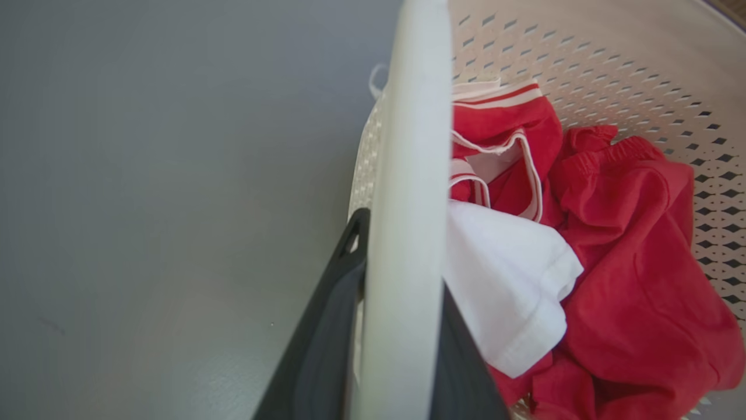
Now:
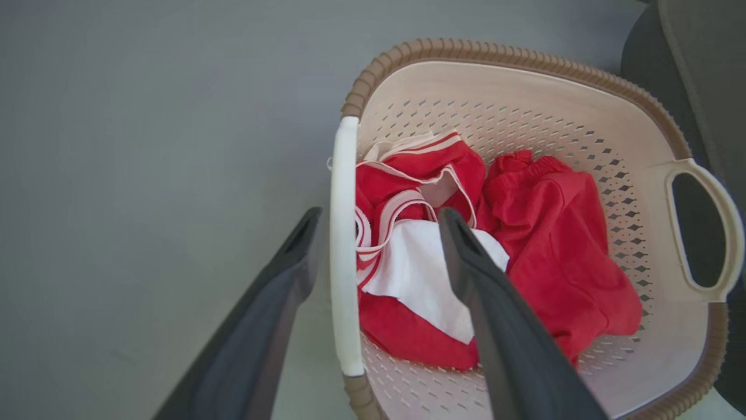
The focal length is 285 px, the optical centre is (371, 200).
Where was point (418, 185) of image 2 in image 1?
[470, 154]
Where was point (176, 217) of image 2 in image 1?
[134, 162]
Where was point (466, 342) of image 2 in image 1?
[512, 375]
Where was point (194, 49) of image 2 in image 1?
out of view
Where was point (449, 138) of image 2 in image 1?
[524, 91]
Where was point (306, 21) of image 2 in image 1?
out of view
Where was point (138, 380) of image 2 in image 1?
[71, 368]
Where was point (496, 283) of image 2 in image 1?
on the gripper
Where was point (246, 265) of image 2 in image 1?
[224, 235]
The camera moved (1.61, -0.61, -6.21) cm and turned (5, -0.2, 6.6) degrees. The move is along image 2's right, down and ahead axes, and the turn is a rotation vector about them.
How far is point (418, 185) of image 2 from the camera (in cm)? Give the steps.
Match in image 1: (470, 154)
Lens distortion: small
Without the rotation = (470, 154) rotated by (-5, 0.2, -6.6) degrees = (465, 168)
Shift in x = 465 - 418 = 47 px
Pixels from centre = 465 - 371 = 94 px
Depth = (focal length * move right - pixels from centre * move ahead) / shift = (285 * 1.61 - 94 * (-6.21)) / 47 = (458.85 - (-583.74)) / 47 = 1042.59 / 47 = 22.2 cm
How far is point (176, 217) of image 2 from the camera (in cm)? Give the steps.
Match in image 1: (134, 162)
Lens distortion: too large to triangulate
Estimated depth ≈ 23.2 cm
